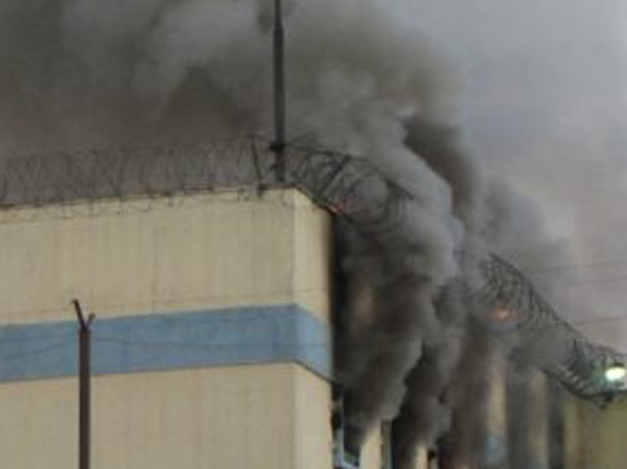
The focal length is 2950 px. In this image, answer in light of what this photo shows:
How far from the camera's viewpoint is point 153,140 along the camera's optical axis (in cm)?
4452

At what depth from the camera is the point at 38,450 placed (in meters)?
39.0

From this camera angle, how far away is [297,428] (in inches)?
1502

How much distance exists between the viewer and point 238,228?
3896 centimetres

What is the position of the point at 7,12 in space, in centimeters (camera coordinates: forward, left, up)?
(4646, 483, 352)

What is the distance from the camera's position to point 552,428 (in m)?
51.8

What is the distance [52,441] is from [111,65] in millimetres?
7840

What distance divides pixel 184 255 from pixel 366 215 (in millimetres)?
3129

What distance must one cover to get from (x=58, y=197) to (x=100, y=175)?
49.5 inches

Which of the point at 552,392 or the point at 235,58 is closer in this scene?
the point at 235,58

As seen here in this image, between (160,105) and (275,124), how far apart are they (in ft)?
12.0

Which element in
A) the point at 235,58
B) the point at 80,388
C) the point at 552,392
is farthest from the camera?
the point at 552,392

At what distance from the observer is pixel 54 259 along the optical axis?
130ft

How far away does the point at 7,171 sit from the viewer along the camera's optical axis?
4367 cm

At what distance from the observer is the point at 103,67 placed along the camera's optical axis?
4484 cm

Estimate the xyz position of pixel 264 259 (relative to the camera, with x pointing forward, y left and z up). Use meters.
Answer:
(38.78, 0.64, -0.34)

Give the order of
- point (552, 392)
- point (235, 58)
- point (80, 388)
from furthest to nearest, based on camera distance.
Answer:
1. point (552, 392)
2. point (235, 58)
3. point (80, 388)

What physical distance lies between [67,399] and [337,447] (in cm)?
375

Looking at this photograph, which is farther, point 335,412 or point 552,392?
point 552,392

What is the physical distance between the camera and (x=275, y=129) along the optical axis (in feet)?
135

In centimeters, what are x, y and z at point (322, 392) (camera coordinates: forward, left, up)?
(3956, -12, -213)

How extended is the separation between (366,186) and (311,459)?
4617 mm
